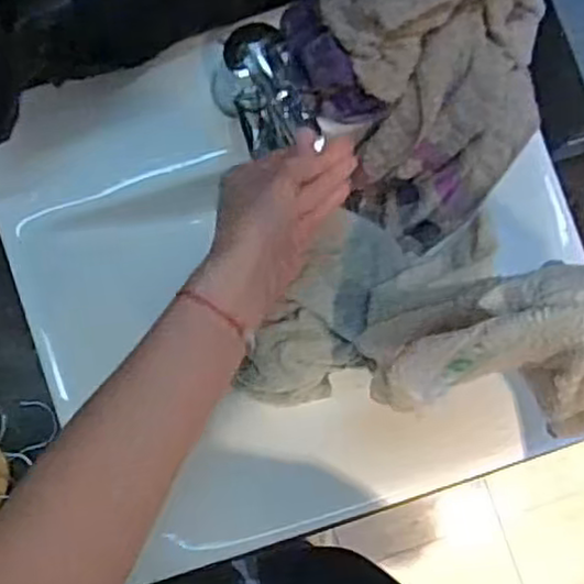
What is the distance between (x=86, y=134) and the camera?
0.627 m

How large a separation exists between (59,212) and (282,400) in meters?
0.249

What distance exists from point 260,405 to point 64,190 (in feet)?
0.814

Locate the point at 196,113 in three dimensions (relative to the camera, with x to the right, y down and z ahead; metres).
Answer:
(-0.081, -0.147, 0.637)

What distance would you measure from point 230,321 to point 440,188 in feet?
1.013

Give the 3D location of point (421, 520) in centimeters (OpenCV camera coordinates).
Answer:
(23.5, 41.9, 137.8)

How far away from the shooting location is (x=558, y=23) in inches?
26.17

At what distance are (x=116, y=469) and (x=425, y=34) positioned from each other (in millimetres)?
399

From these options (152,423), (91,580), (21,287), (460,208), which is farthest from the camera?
(460,208)

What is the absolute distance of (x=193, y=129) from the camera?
63.8cm

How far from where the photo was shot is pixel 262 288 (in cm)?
44.9

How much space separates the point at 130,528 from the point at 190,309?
4.96 inches

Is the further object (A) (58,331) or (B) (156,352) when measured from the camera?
(A) (58,331)

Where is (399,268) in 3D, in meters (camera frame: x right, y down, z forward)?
(0.092, -0.018, 0.675)

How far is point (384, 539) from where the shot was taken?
138.2 centimetres

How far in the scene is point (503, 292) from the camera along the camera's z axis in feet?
1.333

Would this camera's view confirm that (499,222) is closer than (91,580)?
No

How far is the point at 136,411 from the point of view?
403 mm

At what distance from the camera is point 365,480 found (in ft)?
2.002

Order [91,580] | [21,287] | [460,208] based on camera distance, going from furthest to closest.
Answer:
[460,208]
[21,287]
[91,580]

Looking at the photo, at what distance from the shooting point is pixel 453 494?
4.492ft

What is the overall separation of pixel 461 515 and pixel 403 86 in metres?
0.971

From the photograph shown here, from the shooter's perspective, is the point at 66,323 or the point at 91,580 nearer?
the point at 91,580
